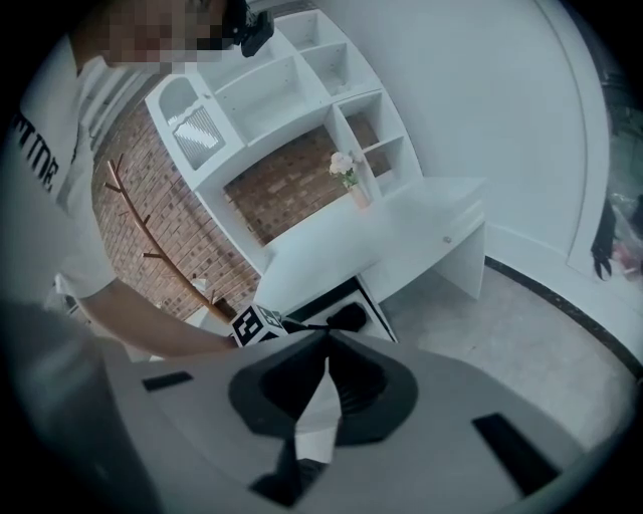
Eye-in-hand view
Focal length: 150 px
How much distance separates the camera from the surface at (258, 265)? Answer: That's 28.6 in.
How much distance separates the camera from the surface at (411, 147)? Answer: That's 24.4 in.
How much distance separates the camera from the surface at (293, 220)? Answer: That's 37.3 in.
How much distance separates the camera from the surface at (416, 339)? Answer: That's 30.6 in.
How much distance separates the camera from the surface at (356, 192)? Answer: That's 27.8 in.
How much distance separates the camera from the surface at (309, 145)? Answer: That's 30.9 in.
